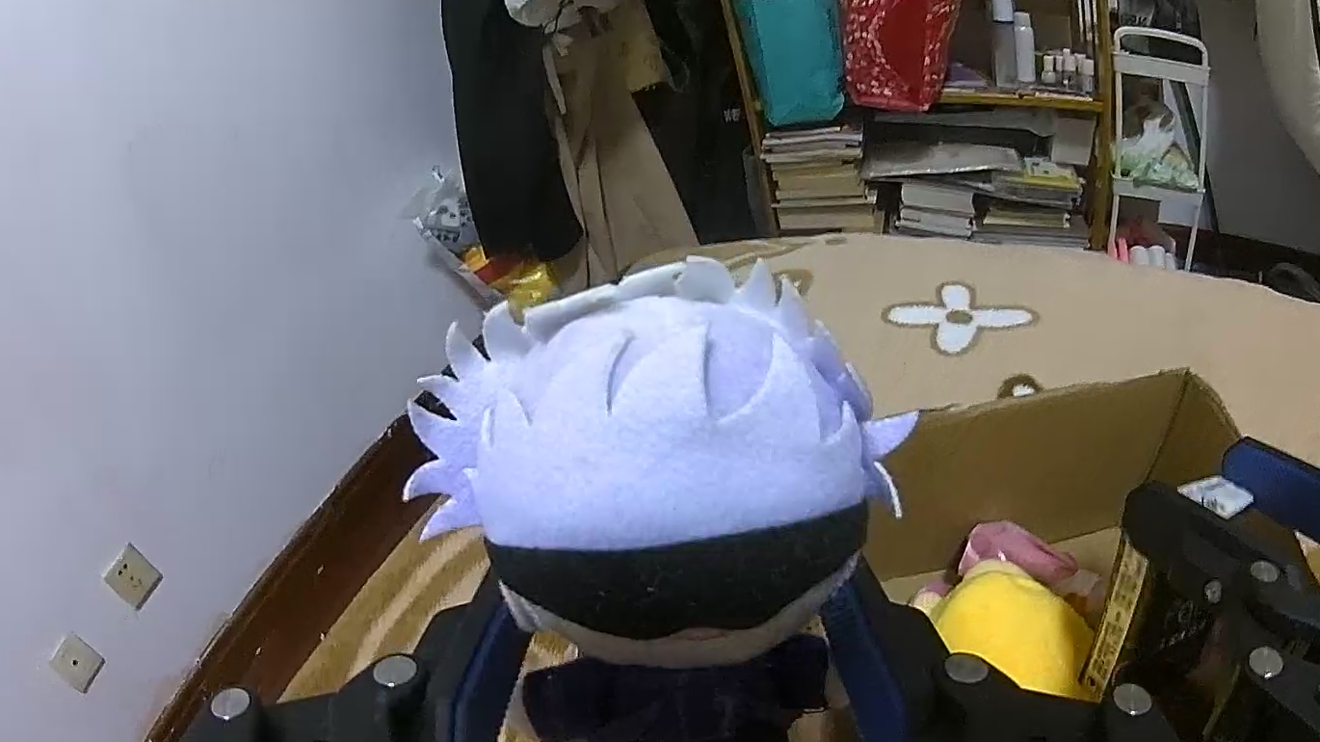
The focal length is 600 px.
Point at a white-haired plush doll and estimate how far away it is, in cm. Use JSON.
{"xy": [664, 451], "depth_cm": 8.4}
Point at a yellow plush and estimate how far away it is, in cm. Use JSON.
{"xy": [1001, 616], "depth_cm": 14.9}
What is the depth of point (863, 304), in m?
0.444
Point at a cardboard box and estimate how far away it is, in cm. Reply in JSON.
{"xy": [1060, 460], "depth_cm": 20.6}
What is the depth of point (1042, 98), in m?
0.796
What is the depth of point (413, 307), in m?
1.109
